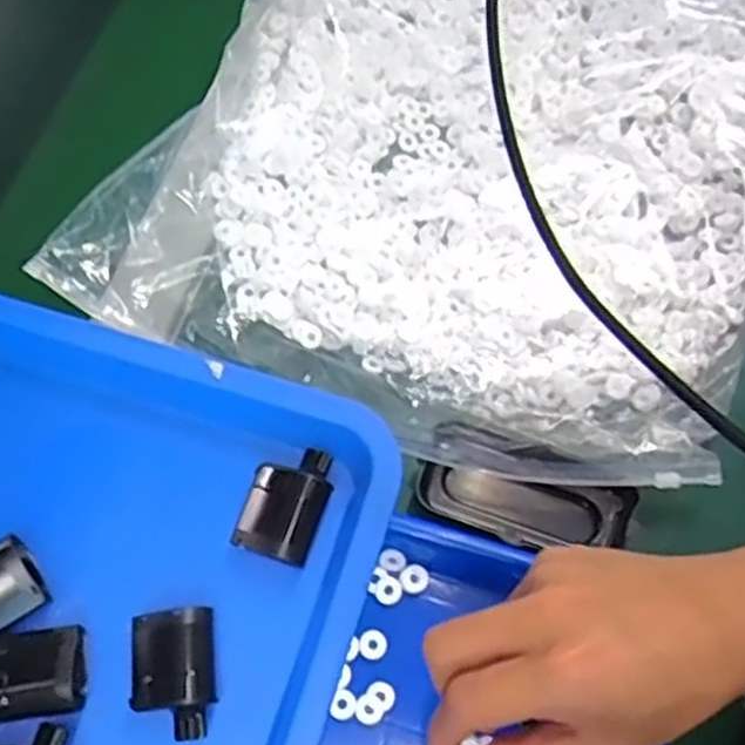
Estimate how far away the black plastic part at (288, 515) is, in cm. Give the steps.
Endpoints: (311, 448), (269, 558)
True size ≈ 5.7 cm
Size in the image = √((311 − 269)² + (558 − 448)²) = 118 px
Focal length ≈ 830 px
Distance from the camera = focal length × true size ÷ size in the image = 830 × 5.7 ÷ 118 = 40.1 cm
